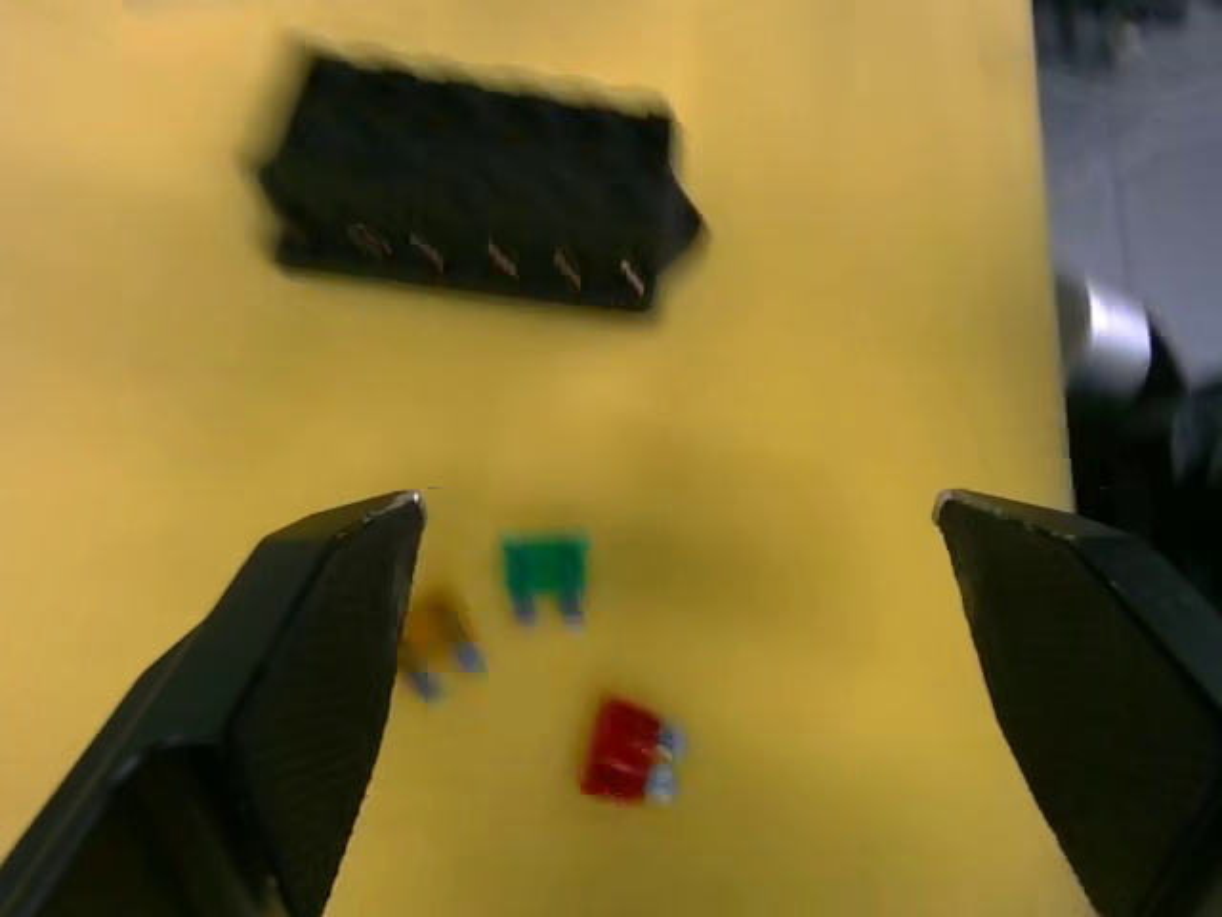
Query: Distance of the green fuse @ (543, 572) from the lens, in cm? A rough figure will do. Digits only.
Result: 16
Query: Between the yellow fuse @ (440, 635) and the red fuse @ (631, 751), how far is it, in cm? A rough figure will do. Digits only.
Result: 4
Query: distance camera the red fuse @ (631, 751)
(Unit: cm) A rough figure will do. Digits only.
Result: 15
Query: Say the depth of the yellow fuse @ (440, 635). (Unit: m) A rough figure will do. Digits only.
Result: 0.15
